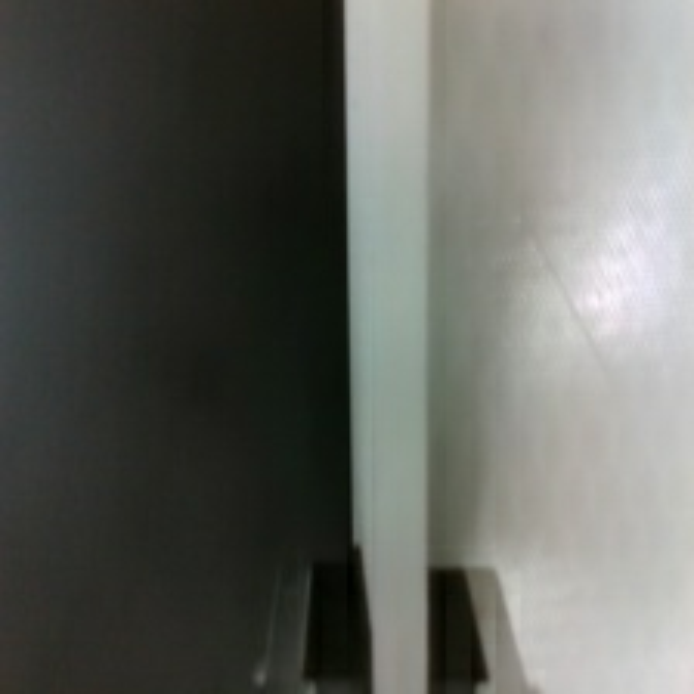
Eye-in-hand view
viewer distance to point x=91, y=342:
11.9 cm
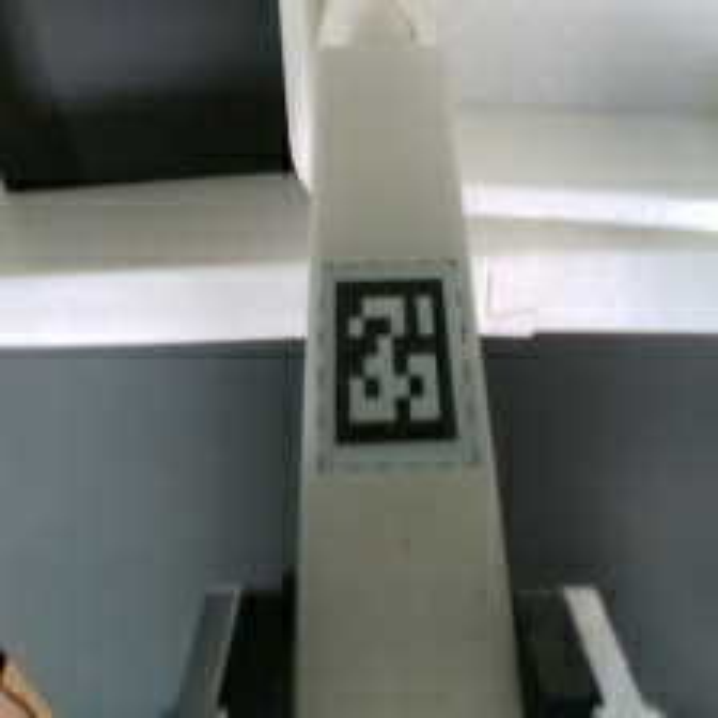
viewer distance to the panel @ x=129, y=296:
18.0 cm
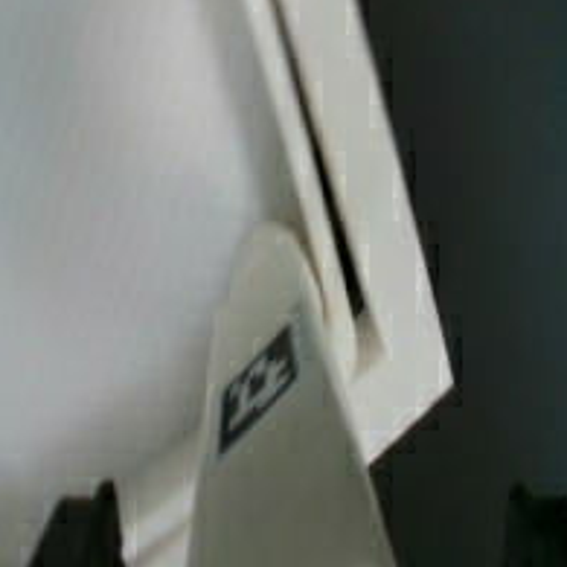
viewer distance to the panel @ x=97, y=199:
17.5 cm
